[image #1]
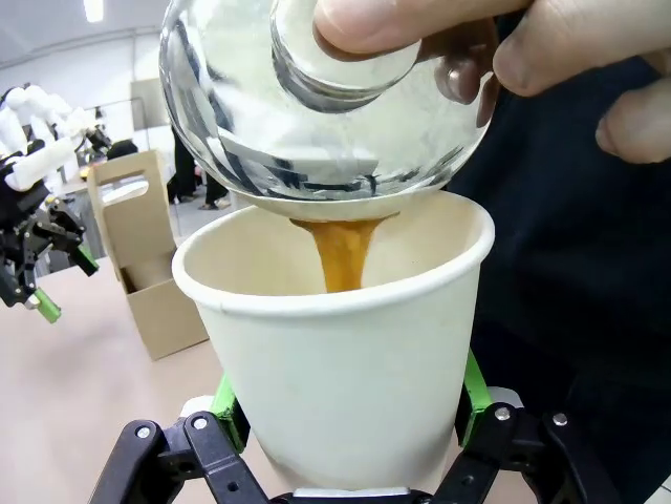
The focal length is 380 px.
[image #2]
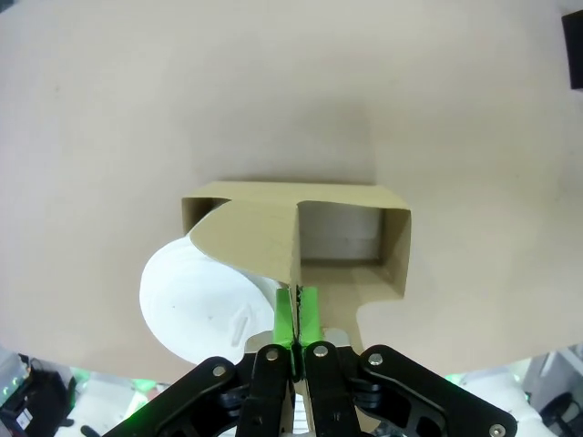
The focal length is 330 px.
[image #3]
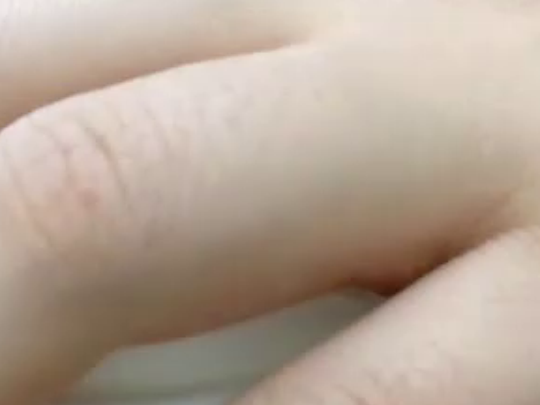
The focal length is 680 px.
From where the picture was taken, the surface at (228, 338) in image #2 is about 0.244 m away.
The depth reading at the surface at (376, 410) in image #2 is 0.096 m.
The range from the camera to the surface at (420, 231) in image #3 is 0.066 m.
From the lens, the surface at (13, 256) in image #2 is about 0.396 m away.
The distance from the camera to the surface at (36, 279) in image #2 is 0.404 m.
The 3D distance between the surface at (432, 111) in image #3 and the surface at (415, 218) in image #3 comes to 0.010 m.
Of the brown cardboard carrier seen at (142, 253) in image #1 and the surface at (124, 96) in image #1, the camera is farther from the surface at (124, 96) in image #1.
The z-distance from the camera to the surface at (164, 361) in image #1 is 0.405 m.
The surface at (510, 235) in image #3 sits 0.067 m from the camera.
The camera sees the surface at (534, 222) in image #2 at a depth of 0.363 m.
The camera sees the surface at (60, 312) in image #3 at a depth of 0.059 m.
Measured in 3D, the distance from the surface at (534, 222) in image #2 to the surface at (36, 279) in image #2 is 0.734 m.
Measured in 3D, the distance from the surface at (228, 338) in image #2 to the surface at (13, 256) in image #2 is 0.429 m.
